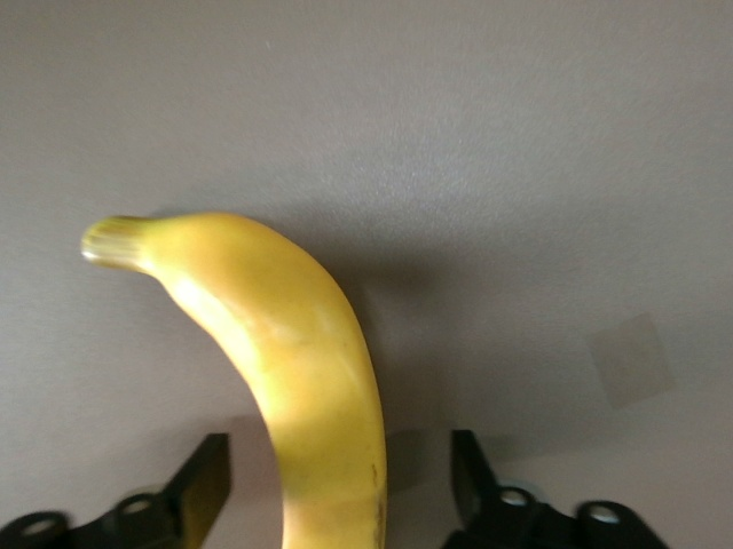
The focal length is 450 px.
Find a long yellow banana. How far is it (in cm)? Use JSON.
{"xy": [270, 305], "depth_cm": 12.2}
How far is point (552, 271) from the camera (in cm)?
14.9
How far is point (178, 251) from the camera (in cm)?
12.4
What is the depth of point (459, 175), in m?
0.14
